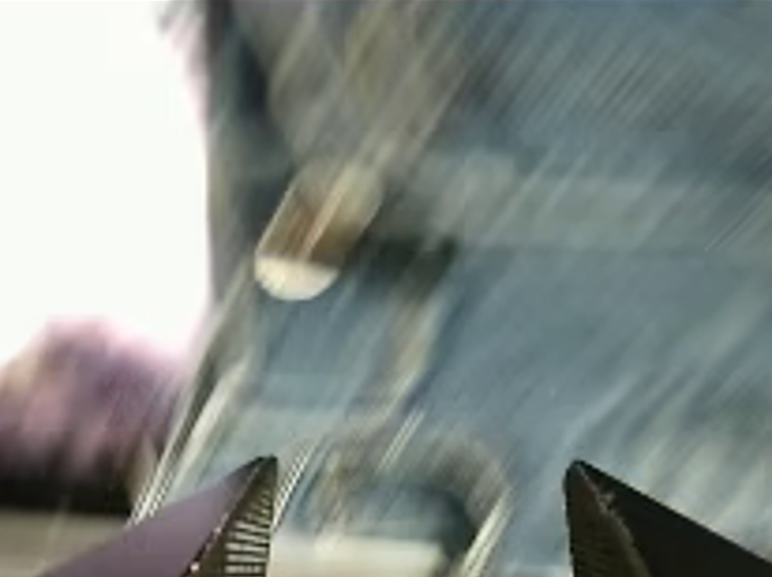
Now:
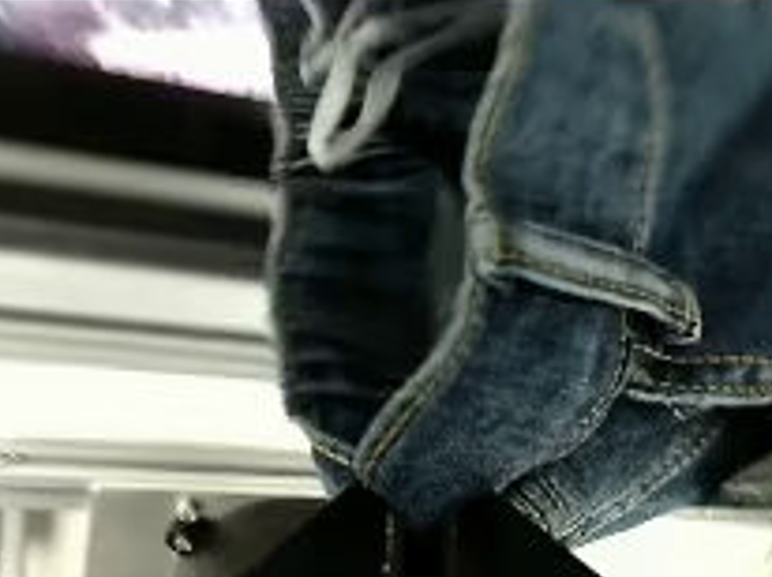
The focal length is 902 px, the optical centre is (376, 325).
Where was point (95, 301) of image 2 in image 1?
out of view
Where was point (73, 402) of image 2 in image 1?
out of view
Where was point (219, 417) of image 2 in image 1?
out of view
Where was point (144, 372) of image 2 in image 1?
out of view
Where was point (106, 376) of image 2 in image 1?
out of view
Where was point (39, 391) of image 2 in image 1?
out of view
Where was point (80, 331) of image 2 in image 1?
out of view
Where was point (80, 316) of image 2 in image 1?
out of view
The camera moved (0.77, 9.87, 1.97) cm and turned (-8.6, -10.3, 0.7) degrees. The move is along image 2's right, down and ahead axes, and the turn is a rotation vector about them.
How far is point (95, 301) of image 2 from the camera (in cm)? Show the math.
In image 1: out of view, so can't triangulate
Depth by eye ~ 35.6 cm
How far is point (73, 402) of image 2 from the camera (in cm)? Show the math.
In image 1: out of view, so can't triangulate
Depth by eye ~ 38.0 cm
